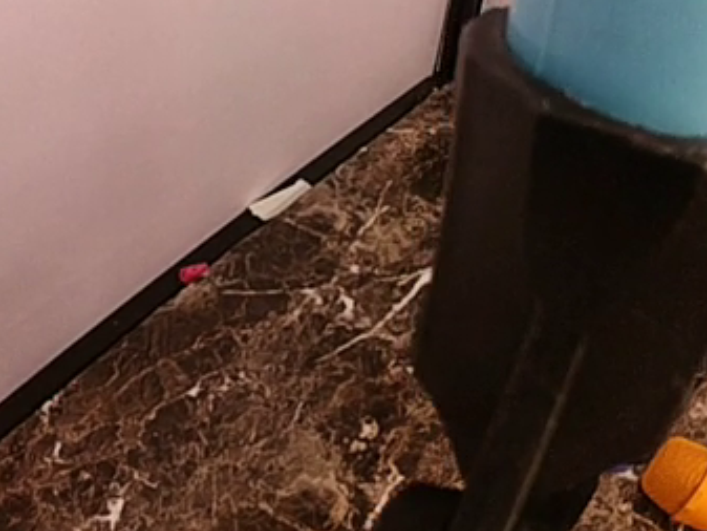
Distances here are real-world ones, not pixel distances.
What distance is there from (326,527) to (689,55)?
1.197 ft

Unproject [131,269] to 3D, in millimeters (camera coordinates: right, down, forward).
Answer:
(-158, 4, 496)

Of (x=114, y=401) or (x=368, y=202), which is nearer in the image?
(x=114, y=401)

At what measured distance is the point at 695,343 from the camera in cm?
6.5

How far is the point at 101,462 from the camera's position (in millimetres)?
391

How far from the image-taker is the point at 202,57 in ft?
1.523

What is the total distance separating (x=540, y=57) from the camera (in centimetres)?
6.1

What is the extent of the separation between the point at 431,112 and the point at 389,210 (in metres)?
0.182

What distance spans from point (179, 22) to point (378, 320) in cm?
24.1

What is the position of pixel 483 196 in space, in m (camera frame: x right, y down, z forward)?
(0.012, -0.006, 0.067)

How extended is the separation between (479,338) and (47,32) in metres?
0.348

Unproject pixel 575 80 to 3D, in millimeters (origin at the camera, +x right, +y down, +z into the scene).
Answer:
(19, -16, 59)

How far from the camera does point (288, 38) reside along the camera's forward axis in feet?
1.781

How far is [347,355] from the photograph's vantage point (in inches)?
18.70

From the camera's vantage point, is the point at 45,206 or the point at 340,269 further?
the point at 340,269

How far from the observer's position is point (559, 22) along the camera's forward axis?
0.191 feet

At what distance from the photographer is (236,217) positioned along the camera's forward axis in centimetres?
58.8

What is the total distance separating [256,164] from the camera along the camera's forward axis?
1.914ft

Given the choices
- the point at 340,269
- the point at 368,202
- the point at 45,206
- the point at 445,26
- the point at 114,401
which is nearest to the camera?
the point at 45,206

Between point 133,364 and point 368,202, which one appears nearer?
point 133,364

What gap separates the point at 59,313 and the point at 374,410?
213 millimetres

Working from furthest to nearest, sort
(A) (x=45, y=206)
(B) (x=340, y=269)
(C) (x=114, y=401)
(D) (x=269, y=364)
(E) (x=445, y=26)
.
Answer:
(E) (x=445, y=26)
(B) (x=340, y=269)
(D) (x=269, y=364)
(C) (x=114, y=401)
(A) (x=45, y=206)
